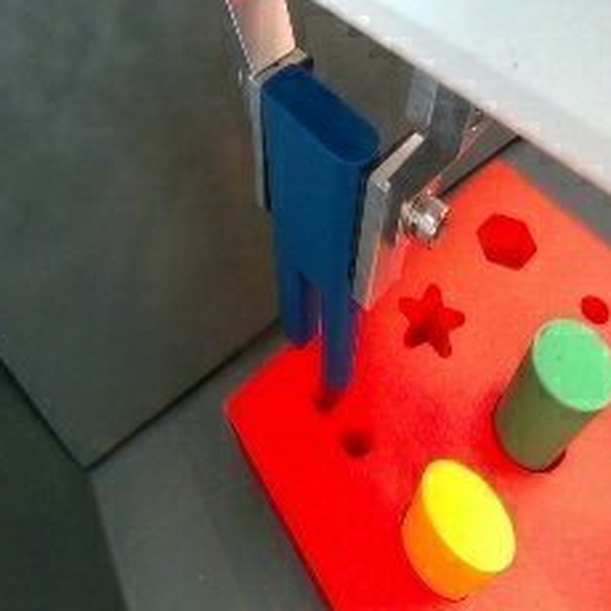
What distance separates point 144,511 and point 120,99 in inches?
7.39

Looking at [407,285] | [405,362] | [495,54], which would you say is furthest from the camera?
[407,285]

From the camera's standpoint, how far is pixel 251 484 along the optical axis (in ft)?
0.83

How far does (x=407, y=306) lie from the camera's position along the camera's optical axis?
249 millimetres

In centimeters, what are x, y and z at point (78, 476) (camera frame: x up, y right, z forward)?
(-8.0, -14.0, 25.1)

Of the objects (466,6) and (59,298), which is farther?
(59,298)

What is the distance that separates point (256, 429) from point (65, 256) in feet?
0.46

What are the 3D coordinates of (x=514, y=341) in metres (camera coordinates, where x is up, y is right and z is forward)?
(-0.015, 0.116, 0.233)

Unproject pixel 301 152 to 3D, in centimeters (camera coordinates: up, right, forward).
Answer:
(3.3, -0.1, 12.0)

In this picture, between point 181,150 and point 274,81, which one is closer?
point 274,81

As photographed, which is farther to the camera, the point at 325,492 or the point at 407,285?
the point at 407,285

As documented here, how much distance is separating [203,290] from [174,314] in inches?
0.88

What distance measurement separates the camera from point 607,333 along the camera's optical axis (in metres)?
0.23

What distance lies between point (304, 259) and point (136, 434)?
0.19 metres

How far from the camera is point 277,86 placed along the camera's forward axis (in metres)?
0.12

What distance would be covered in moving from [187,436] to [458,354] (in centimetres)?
17.3

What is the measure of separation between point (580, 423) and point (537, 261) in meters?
0.11

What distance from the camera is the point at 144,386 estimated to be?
268 millimetres

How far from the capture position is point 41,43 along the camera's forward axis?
0.23m

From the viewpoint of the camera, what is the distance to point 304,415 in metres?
0.22

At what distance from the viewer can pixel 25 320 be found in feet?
0.78

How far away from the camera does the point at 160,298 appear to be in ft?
0.88

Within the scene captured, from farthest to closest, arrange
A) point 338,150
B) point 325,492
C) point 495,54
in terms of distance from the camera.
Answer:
point 325,492 → point 338,150 → point 495,54
